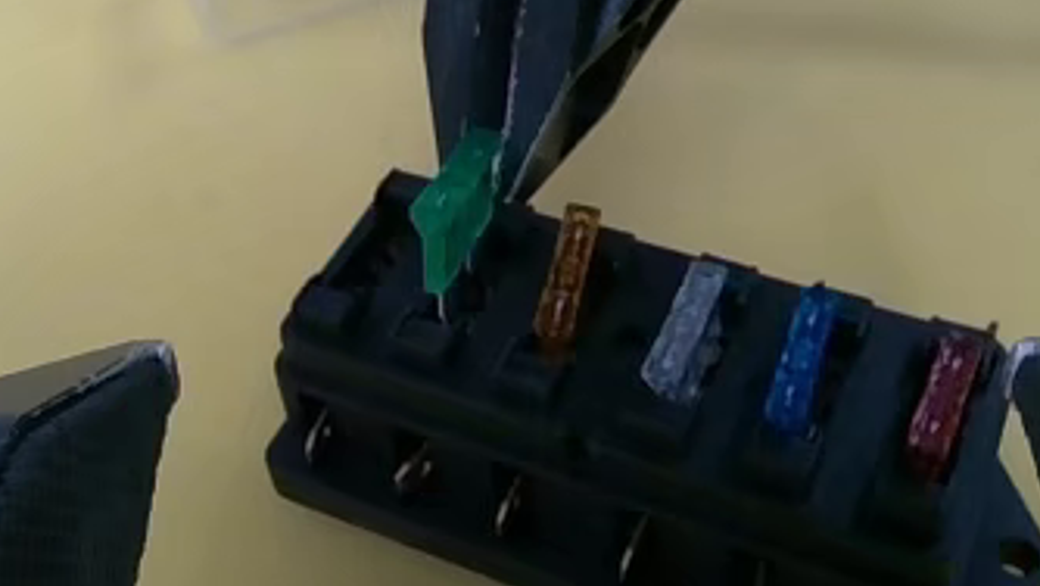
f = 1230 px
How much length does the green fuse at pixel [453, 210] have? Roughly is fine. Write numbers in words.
Two centimetres

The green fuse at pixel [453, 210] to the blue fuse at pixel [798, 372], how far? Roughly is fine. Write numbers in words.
Five centimetres

